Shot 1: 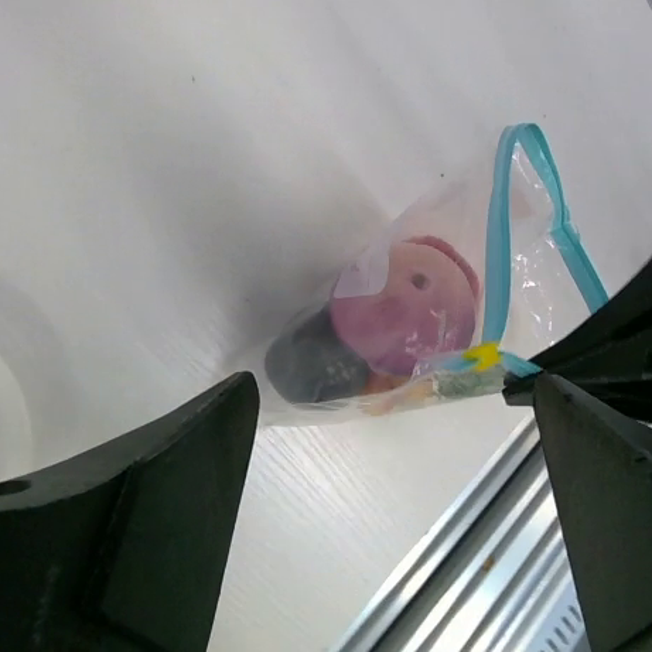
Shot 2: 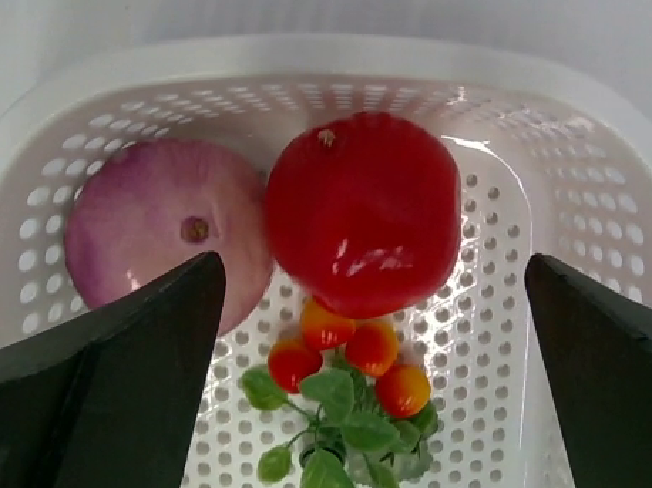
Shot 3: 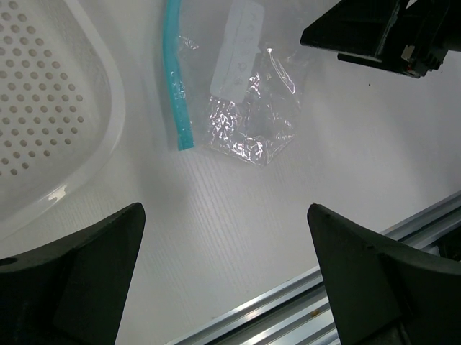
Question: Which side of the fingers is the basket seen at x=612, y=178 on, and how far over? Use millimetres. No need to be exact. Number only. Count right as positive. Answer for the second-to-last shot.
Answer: 83

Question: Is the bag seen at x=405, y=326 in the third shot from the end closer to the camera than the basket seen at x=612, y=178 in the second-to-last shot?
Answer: No.

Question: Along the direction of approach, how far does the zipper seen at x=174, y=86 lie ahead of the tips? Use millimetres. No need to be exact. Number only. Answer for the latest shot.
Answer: 184

